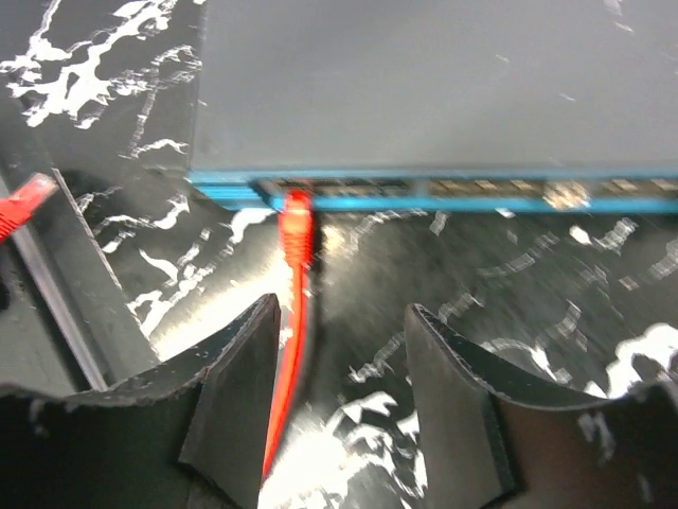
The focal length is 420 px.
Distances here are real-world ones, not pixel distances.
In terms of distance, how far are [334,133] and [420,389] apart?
0.10 m

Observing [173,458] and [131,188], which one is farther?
[131,188]

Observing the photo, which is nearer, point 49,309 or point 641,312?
point 641,312

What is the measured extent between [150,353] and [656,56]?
0.808ft

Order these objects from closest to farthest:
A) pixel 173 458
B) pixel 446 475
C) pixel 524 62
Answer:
pixel 173 458 < pixel 446 475 < pixel 524 62

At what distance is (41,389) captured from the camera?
0.20m

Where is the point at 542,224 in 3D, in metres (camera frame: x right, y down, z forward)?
(0.091, -0.016, 0.188)

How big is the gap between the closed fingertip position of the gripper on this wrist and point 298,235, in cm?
4.6

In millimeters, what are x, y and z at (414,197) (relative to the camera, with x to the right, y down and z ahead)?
(31, -27, 182)

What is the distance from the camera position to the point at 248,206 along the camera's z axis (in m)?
0.20

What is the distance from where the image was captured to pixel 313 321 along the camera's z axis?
194 mm

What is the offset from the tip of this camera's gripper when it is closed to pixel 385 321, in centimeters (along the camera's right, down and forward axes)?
(2.1, 0.9, 4.1)

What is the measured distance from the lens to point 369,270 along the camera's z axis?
0.20 metres

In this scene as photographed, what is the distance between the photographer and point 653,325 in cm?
17.6

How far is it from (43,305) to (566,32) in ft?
0.89

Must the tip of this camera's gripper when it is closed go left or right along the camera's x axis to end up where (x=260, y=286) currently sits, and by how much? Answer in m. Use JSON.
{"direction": "left", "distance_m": 0.038}

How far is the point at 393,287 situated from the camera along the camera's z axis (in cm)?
19.2

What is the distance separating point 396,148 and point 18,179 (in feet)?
0.70

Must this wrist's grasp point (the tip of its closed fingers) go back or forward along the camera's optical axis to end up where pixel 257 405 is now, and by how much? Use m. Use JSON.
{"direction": "back", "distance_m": 0.028}

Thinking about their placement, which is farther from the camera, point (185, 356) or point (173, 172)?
point (173, 172)

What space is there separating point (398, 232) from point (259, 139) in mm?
76

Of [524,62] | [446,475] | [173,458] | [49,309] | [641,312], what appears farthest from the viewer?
[49,309]

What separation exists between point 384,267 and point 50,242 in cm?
17.8

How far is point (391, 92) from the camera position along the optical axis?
16.1 cm

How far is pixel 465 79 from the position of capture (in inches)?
6.22

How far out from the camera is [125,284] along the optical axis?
0.21 meters

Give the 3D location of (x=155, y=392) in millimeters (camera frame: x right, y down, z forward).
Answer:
(-32, 23, 71)
